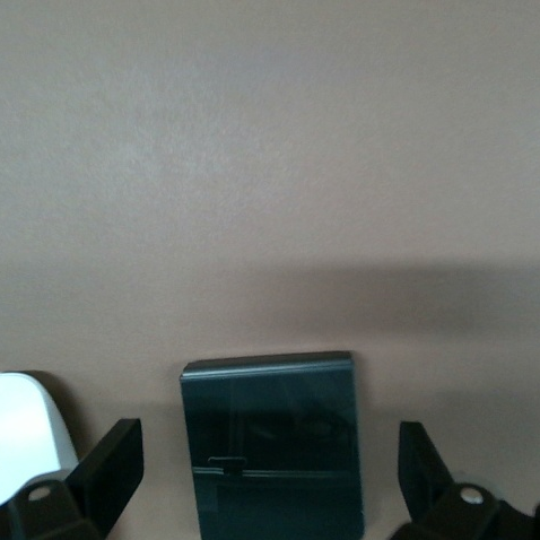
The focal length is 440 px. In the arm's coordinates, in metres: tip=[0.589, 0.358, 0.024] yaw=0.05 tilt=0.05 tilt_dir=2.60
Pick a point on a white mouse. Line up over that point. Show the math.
White mouse: at (2, 429)
Going straight down, the gripper lands at: (278, 415)
Offset right in the picture ≈ -0.114 m
Offset up in the picture ≈ -0.005 m
Picture right, in the arm's axes = (cos(yaw), sin(yaw)) = (cos(0.05), sin(0.05)) = (0.999, 0.050)
Picture up, in the arm's axes = (-sin(yaw), cos(yaw)) = (-0.050, 0.999)
Move = offset right × picture right + offset up × picture up = -0.114 × (0.999, 0.050) + (-0.005) × (-0.050, 0.999) = (-0.114, -0.011) m
Goal = tip + move = (0.589, 0.358) + (-0.114, -0.011) = (0.475, 0.347) m
Length of the move = √((-0.114)² + (-0.011)²) = 0.115 m
Already lined up (within 0.02 m)? 0.115 ≥ 0.02, so no
